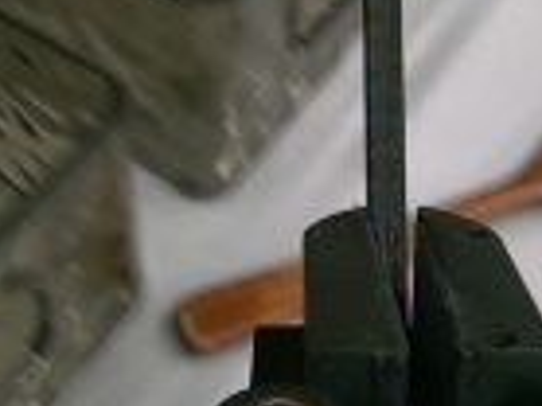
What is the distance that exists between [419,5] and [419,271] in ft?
0.681

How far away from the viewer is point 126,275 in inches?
8.00

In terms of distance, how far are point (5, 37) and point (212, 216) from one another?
0.080m

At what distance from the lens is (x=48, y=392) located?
19.8cm

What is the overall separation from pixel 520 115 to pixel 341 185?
65 mm

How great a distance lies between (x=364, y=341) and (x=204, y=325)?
13.7cm

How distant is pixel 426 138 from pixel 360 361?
18.7 cm

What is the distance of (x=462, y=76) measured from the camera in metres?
0.269

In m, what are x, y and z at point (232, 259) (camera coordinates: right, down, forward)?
(-0.010, 0.015, 0.228)

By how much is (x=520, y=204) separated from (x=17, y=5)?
142 mm

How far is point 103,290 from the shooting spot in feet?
0.636

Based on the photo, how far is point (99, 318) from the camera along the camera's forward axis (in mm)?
201

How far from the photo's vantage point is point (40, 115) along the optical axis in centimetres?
18.7

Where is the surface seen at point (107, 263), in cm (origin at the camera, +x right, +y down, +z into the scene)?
(-3.6, 1.4, 18.9)

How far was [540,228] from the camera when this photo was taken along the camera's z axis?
23.9 cm

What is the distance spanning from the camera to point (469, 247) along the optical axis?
3.61 inches

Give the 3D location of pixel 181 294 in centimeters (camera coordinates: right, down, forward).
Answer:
(-2.3, 2.4, 22.1)

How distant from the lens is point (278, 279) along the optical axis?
8.58 inches
